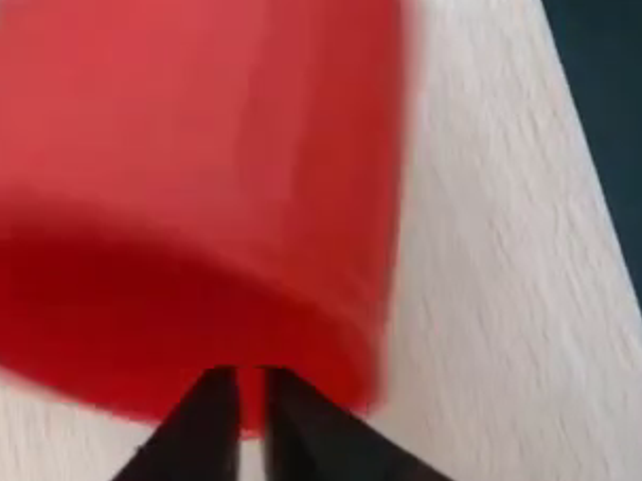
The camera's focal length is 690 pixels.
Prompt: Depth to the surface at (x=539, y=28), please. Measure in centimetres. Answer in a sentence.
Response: The estimated depth of the surface at (x=539, y=28) from the camera is 17.8 centimetres.

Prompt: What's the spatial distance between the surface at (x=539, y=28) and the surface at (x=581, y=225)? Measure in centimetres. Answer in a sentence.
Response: The distance separating the surface at (x=539, y=28) and the surface at (x=581, y=225) is roughly 4.8 centimetres.

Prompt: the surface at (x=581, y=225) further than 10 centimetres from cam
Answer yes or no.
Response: Yes.

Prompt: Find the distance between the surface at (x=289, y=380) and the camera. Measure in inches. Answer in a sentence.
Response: The estimated depth of the surface at (x=289, y=380) from the camera is 3.9 inches.

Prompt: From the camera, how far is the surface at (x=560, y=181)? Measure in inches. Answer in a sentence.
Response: The surface at (x=560, y=181) lies at roughly 6.8 inches from the camera.

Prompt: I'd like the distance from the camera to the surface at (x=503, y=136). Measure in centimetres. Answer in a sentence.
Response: The surface at (x=503, y=136) sits 17.5 centimetres from the camera.

